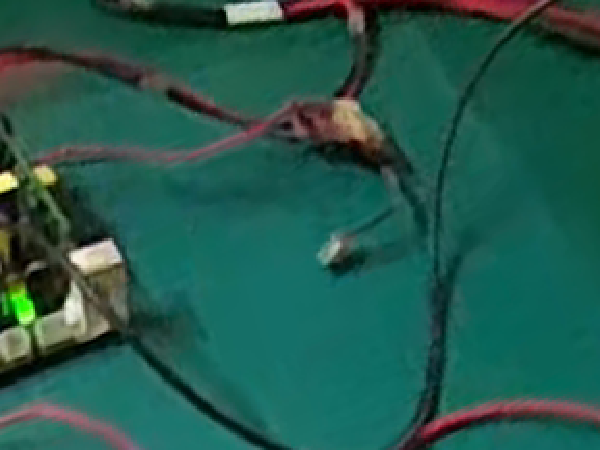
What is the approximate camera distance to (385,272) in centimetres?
50.9

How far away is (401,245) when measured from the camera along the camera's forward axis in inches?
20.29

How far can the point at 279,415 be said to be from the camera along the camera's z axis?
18.31 inches

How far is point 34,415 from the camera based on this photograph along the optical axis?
1.490 ft

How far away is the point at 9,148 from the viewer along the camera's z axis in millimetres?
496

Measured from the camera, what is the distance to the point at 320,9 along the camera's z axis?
594 millimetres

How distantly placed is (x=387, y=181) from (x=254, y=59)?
0.077 meters

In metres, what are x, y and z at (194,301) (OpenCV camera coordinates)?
(-0.032, 0.023, 0.498)

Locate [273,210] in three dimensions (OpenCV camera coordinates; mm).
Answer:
(-9, -5, 527)

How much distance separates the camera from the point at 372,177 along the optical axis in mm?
536

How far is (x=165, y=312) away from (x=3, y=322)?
52 mm

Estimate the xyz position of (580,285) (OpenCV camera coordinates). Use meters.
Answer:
(0.086, 0.018, 0.522)

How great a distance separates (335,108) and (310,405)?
116mm

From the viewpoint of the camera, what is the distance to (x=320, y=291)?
50.4 cm

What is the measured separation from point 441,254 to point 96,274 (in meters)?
0.112

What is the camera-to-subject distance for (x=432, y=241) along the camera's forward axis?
517 millimetres

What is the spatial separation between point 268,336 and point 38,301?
6.9 centimetres

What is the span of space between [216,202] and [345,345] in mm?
71
